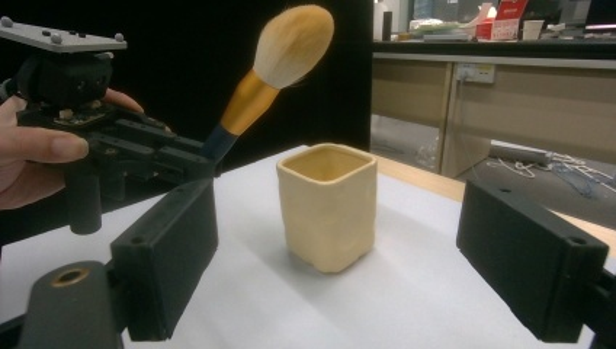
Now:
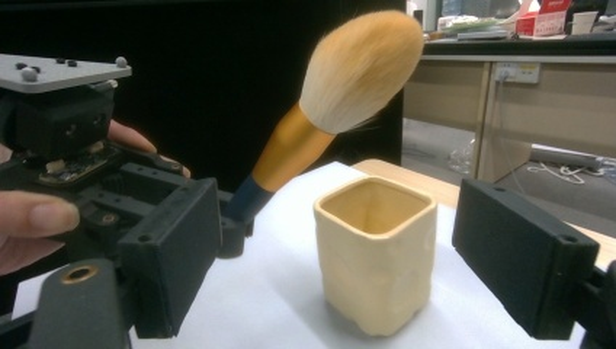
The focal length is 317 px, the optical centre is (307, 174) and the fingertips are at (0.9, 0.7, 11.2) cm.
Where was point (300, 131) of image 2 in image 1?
[255, 86]
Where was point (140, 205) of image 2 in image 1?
[134, 145]
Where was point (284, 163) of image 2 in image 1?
[244, 111]
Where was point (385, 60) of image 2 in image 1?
[306, 35]
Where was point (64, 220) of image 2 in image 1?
[77, 150]
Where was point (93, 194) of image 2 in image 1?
[97, 136]
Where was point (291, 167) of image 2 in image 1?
[249, 114]
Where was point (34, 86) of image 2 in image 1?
[59, 47]
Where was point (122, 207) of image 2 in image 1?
[120, 145]
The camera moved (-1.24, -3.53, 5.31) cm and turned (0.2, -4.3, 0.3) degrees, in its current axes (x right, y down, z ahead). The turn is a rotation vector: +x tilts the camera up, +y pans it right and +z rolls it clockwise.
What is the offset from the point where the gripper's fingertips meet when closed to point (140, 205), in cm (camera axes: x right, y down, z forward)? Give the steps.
Same point in image 1: (134, 145)
Lens distortion: small
Without the rotation = (134, 145) rotated by (-0.2, 4.3, -0.3) degrees = (164, 148)
Disparity in y = 148 − 205 = -57 px
Pixels from centre = 148 − 174 = -26 px
Depth = (focal length × move down − pixels from centre × move ahead) / disparity = (317 × (-3.53) − (-26) × 5.31) / (-57) = (-1119.01 − (-138.06)) / (-57) = -980.95 / (-57) = 17.2 cm
Right of the camera = (x − centre x) × depth / focal length = (140 − 307) × 17.2 / 317 = -9.1 cm
Down from the camera = (y − centre y) × depth / focal length = (205 − 174) × 17.2 / 317 = 1.7 cm
From the fingertips = (right, down, depth) − fingertips = (-9.1, 1.7, 17.2) − (0.9, 0.7, 11.2) = (-10.0, 1.0, 6.0) cm
Would the fingertips close on that exact spot? no
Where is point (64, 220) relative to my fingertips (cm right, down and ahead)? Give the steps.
Same point in image 1: (77, 150)
Lens distortion: small
Without the rotation = (77, 150) rotated by (-0.2, 4.3, -0.3) degrees = (111, 153)
Disparity in y = 153 − 220 = -67 px
Pixels from centre = 153 − 174 = -21 px
Depth = (focal length × move down − pixels from centre × move ahead) / disparity = (317 × (-3.53) − (-21) × 5.31) / (-67) = (-1119.01 − (-111.51)) / (-67) = -1007.5 / (-67) = 15.0 cm
Right of the camera = (x − centre x) × depth / focal length = (64 − 307) × 15.0 / 317 = -11.5 cm
Down from the camera = (y − centre y) × depth / focal length = (220 − 174) × 15.0 / 317 = 2.2 cm
From the fingertips = (right, down, depth) − fingertips = (-11.5, 2.2, 15.0) − (0.9, 0.7, 11.2) = (-12.4, 1.5, 3.8) cm
Would the fingertips close on that exact spot? no
